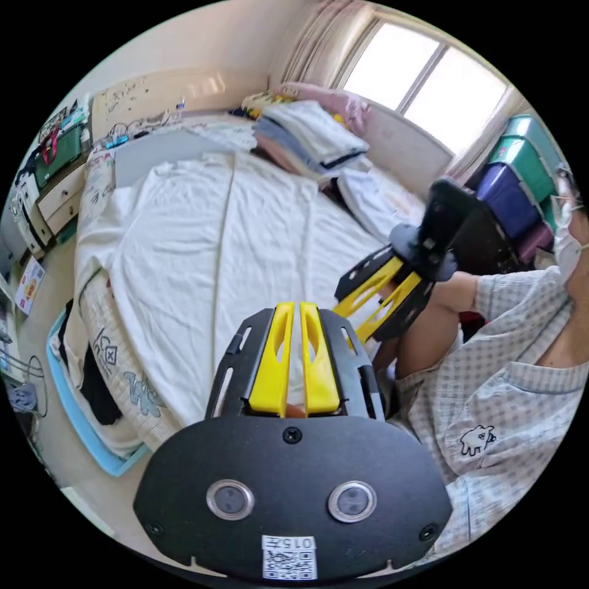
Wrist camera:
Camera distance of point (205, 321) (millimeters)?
approximately 271mm
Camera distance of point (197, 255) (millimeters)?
approximately 325mm
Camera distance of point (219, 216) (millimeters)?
approximately 394mm
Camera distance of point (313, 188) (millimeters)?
approximately 572mm
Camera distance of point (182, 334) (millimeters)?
approximately 248mm
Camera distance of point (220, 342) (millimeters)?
approximately 259mm
